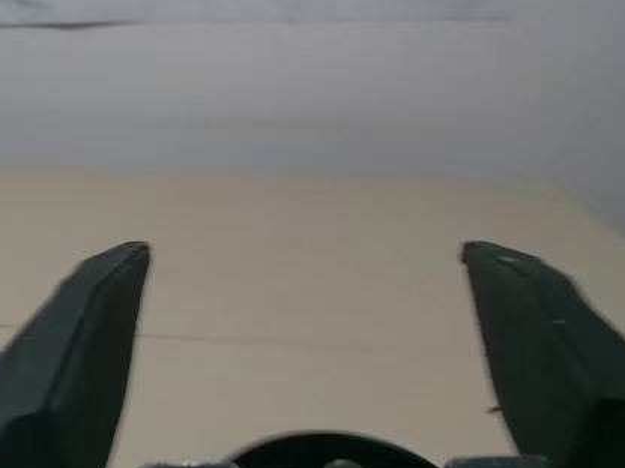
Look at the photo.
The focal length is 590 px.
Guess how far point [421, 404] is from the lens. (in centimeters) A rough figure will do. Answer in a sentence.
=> The estimated depth of point [421, 404] from the camera is 43 cm.
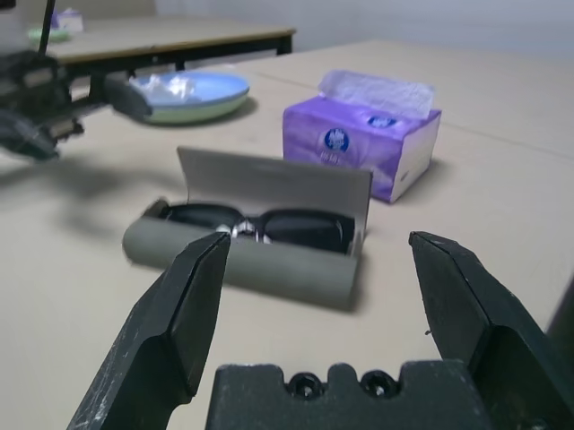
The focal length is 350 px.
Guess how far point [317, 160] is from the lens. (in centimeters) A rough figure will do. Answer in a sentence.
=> The estimated depth of point [317, 160] from the camera is 34 cm.
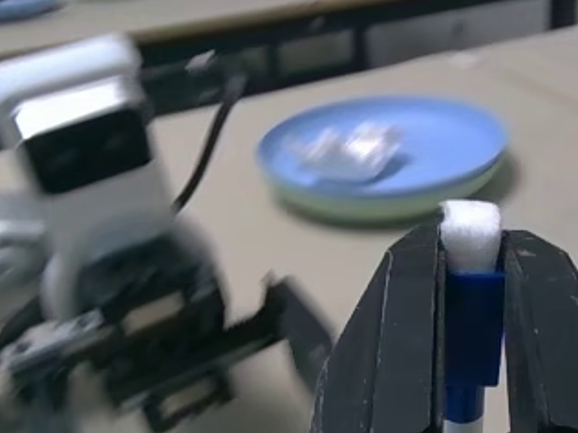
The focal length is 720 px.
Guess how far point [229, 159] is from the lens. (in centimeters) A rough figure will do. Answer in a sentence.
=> The estimated depth of point [229, 159] from the camera is 65 cm.
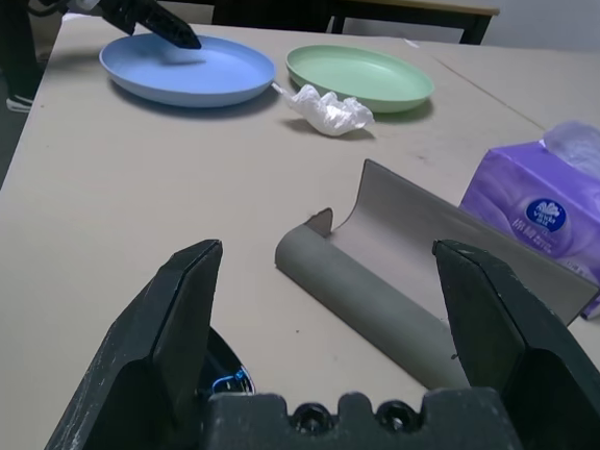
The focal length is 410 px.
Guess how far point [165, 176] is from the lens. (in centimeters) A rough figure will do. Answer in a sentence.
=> The estimated depth of point [165, 176] from the camera is 32 cm.
